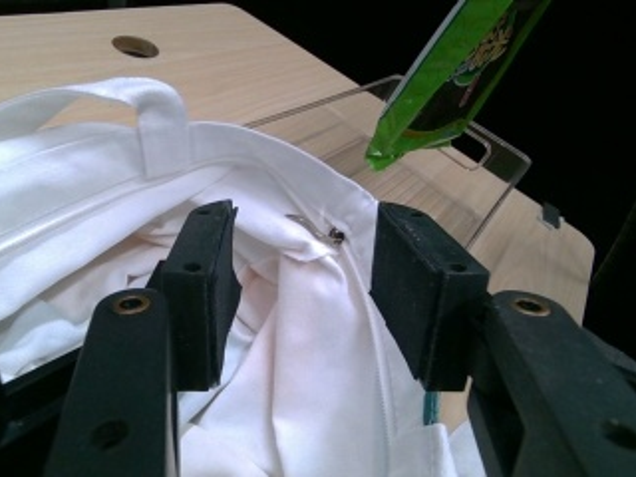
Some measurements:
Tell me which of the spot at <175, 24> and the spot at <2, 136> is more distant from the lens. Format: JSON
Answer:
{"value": "spot at <175, 24>"}
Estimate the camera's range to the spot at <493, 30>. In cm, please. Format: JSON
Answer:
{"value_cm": 24.2}
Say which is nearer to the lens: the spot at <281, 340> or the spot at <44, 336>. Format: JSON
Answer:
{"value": "spot at <44, 336>"}
